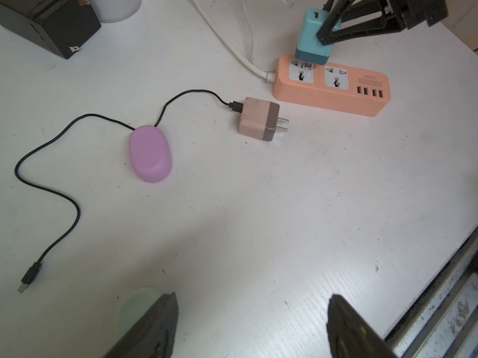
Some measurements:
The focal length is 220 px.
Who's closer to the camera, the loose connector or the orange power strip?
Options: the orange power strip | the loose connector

the loose connector

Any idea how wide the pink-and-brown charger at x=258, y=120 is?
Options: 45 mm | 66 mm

45 mm

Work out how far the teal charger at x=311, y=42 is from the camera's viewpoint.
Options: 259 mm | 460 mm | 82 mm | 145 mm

259 mm

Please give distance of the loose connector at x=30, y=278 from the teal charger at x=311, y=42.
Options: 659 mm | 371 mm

371 mm

